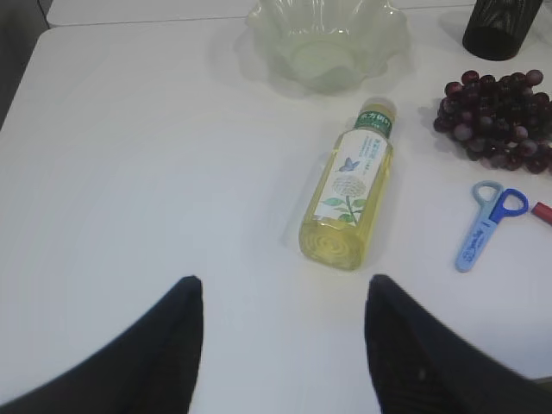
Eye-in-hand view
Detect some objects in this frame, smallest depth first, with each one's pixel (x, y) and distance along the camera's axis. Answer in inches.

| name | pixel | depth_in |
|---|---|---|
| yellow liquid bottle | [336, 228] | 13.8 |
| blue scissors | [492, 211] | 16.9 |
| dark purple grape bunch | [503, 122] | 18.2 |
| black cup | [496, 29] | 22.7 |
| translucent green bowl | [328, 46] | 24.6 |

